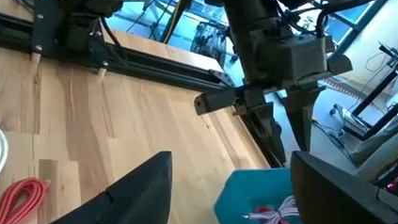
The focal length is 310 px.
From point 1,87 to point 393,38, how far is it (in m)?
5.549

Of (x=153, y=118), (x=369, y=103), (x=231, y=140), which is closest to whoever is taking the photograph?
(x=153, y=118)

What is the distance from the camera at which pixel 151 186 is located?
7.9 cm

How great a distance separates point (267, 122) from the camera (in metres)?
0.326

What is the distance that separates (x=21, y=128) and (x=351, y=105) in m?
4.438

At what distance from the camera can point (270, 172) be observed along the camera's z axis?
0.463m

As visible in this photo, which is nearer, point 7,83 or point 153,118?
point 7,83

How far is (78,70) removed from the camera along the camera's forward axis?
53.0 cm

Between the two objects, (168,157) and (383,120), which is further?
(383,120)

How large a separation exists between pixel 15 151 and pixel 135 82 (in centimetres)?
27.3

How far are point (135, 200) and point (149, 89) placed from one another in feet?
1.749

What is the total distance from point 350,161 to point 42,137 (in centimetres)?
315.8

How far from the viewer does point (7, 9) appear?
55.7 centimetres

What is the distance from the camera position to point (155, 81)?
2.055 feet

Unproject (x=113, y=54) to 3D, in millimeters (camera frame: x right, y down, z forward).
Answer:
(-161, -108, 579)

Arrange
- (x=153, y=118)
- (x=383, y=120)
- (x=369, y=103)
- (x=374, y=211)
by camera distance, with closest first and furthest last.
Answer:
(x=374, y=211)
(x=153, y=118)
(x=383, y=120)
(x=369, y=103)

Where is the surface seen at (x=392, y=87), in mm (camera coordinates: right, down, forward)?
(2414, -299, 3696)

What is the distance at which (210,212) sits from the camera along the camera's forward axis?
1.408 feet

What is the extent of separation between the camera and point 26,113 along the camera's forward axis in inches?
15.95

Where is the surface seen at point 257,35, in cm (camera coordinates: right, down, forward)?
(6.1, -8.0, 31.6)

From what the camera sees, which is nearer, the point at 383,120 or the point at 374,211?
the point at 374,211

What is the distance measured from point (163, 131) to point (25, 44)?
10.28 inches

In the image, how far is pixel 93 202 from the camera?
0.226 feet
